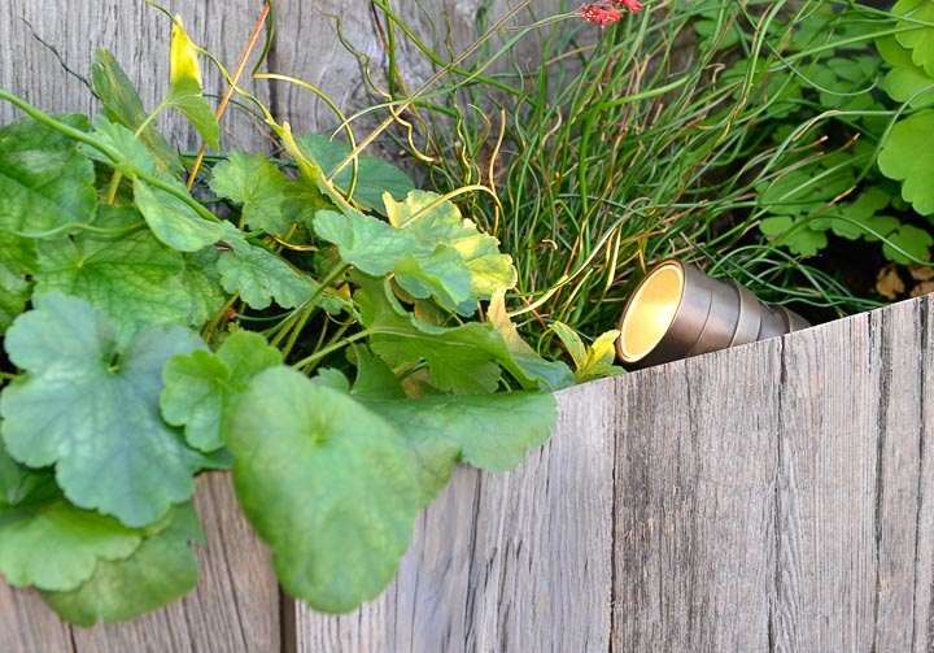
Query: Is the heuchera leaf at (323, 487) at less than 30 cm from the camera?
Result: no
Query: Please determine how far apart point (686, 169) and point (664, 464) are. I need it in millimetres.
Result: approximately 234 mm
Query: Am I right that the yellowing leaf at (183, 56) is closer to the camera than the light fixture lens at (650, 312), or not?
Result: yes
